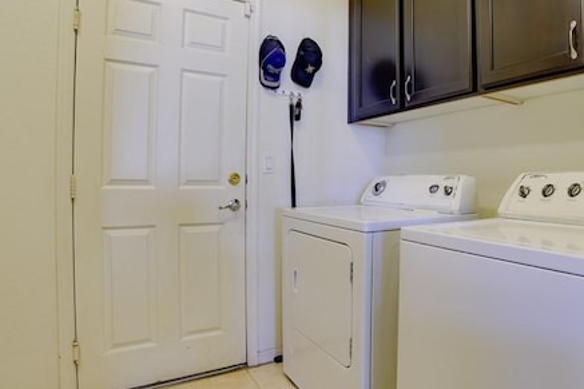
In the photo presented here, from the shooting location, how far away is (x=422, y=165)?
215 centimetres

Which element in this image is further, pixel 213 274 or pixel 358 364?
pixel 213 274

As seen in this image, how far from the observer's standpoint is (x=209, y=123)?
2.00m

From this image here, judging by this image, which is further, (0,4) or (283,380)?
(283,380)

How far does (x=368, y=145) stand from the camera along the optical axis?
2.40 m

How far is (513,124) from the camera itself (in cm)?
162

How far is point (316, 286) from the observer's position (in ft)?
5.46

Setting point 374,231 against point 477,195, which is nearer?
point 374,231

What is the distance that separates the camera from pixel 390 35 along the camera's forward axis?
1930mm

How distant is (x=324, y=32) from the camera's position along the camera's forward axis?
225 centimetres

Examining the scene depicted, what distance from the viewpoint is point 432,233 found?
1.03 metres

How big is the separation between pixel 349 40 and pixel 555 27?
1.33 metres

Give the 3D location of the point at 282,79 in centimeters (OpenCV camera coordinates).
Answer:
(-4, -68, 214)

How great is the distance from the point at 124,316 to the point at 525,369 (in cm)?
174

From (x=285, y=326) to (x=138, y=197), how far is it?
3.27 ft

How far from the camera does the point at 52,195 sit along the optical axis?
1759 mm

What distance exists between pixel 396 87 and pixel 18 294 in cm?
200

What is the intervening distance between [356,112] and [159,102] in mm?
1104

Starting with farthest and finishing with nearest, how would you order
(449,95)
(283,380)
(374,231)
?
1. (283,380)
2. (449,95)
3. (374,231)

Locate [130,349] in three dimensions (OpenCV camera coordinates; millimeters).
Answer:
(-768, 751, 1912)

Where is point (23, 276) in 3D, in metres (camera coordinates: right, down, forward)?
(-1.13, 0.35, 1.73)

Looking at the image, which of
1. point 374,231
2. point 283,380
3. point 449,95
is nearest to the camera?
point 374,231

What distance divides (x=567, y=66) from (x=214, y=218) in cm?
172
